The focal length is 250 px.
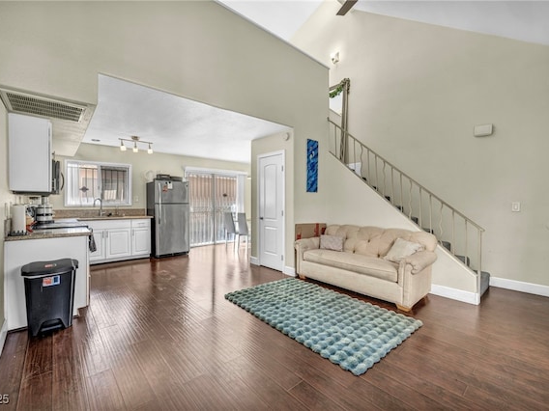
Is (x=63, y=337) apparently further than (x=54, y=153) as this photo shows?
No

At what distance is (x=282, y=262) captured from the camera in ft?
14.5

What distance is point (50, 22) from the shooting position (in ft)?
7.24

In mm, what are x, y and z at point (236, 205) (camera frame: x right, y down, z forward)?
(-1217, -18, 7801)

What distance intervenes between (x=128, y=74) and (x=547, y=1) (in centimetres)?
452

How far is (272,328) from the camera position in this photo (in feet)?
8.08

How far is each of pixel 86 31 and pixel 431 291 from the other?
16.7ft

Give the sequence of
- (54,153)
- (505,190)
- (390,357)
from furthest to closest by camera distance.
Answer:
(54,153)
(505,190)
(390,357)

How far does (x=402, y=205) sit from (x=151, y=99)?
4.46m

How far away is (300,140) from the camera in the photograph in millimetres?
4387

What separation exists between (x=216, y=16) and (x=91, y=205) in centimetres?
445

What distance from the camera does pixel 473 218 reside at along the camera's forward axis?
405cm

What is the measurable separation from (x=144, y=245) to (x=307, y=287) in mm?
3749

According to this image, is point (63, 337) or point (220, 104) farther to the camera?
point (220, 104)

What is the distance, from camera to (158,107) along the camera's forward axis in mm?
3255

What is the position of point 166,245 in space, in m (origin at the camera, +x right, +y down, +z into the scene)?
(-2.41, 0.89, 5.46)

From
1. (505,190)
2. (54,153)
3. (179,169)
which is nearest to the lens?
(505,190)

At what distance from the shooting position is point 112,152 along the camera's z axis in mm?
5409

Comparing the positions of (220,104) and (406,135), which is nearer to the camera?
(220,104)

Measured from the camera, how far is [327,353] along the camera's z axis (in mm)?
2021

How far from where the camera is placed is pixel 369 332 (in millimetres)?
2380

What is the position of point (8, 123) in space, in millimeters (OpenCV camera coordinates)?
(-2674, -820, 2384)

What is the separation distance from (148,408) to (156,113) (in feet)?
11.0
